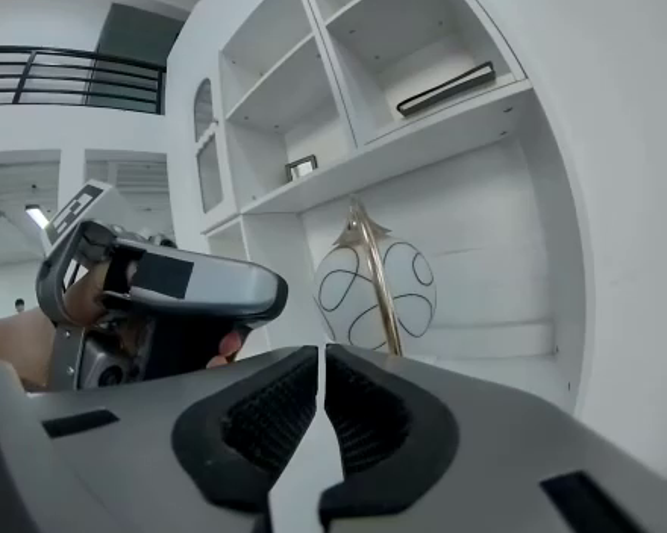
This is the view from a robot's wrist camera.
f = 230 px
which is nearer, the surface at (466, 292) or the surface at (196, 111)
the surface at (466, 292)
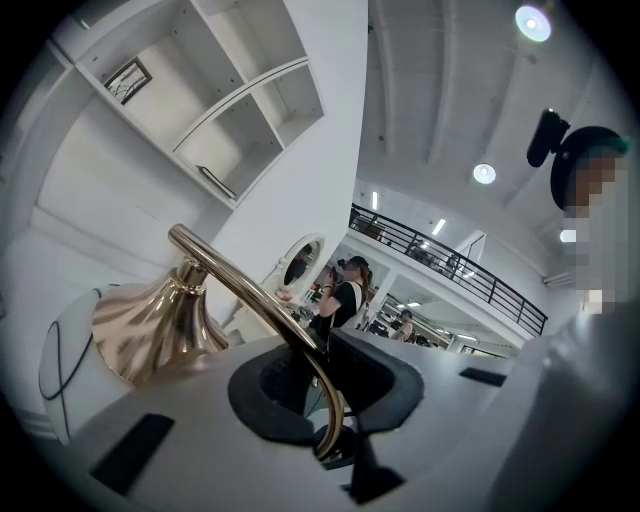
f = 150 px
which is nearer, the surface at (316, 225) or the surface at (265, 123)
the surface at (265, 123)
